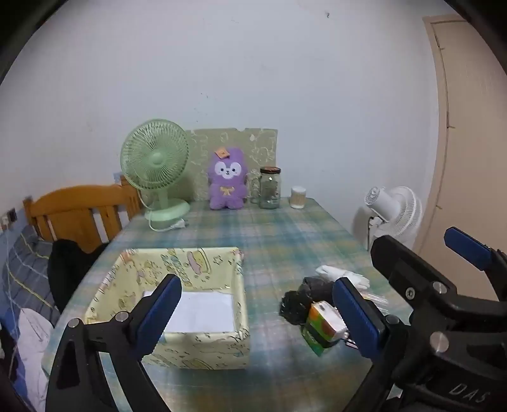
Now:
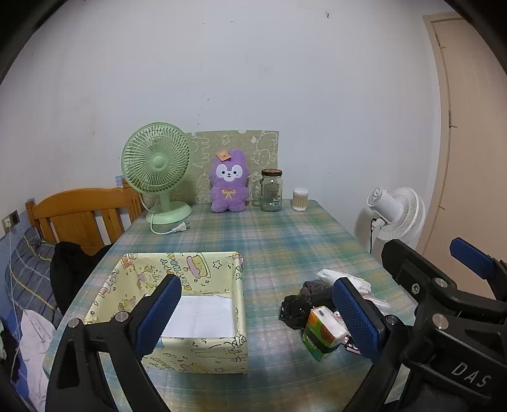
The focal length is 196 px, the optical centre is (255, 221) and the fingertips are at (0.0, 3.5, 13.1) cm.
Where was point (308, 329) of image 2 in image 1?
[309, 324]
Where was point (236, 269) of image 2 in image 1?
[237, 265]
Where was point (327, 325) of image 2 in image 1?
[328, 319]
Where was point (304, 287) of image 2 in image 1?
[303, 283]
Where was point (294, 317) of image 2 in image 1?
[294, 312]
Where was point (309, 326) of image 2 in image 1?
[309, 321]
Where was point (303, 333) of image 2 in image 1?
[304, 328]
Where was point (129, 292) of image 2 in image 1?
[128, 288]
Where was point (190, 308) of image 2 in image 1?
[190, 304]
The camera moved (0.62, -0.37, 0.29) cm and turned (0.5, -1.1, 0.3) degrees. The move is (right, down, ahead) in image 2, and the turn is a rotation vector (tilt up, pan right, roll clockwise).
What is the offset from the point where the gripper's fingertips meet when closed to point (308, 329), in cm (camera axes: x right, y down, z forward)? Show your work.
In image 1: (309, 324)
Lens distortion: too large to triangulate
Depth ≈ 23.1 cm
Right of the camera ≈ 7.3 cm
Down from the camera ≈ 14.7 cm
Offset = (right, down, depth) − fingertips = (7.3, 14.7, 23.1) − (0.0, 3.5, 13.1) = (7.3, 11.2, 10.0) cm
If I closed now, would that point be between the fingertips? no
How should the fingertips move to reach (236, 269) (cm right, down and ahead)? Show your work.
In image 1: (237, 265)
Lens distortion: small
Without the rotation = (237, 265) rotated by (-0.5, 1.1, -0.3) degrees = (241, 267)
Parallax in x = 241 − 236 = 5 px, too small to triangulate
Depth ≈ 25.8 cm
Right of the camera ≈ -2.6 cm
Down from the camera ≈ 6.5 cm
Offset = (right, down, depth) − fingertips = (-2.6, 6.5, 25.8) − (0.0, 3.5, 13.1) = (-2.6, 3.0, 12.7) cm
If I closed now, would that point be between the fingertips? no
